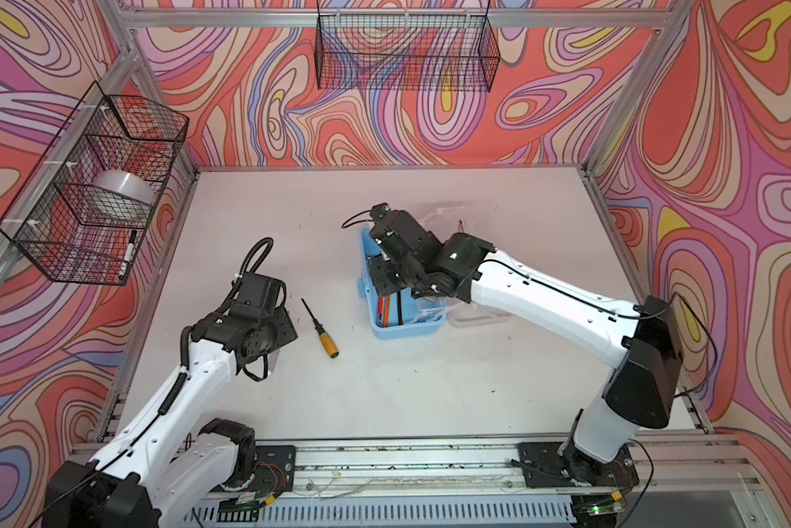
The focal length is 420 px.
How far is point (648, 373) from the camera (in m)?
0.414
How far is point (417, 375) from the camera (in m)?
0.856
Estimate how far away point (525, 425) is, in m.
0.802
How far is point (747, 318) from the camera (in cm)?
74.7
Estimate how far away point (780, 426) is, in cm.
68.9
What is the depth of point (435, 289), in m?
0.543
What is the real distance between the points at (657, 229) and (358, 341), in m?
0.749
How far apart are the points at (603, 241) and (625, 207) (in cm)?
11.9
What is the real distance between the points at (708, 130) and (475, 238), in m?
0.629
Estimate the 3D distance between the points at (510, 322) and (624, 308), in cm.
49.4
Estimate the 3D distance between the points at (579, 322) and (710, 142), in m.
0.630
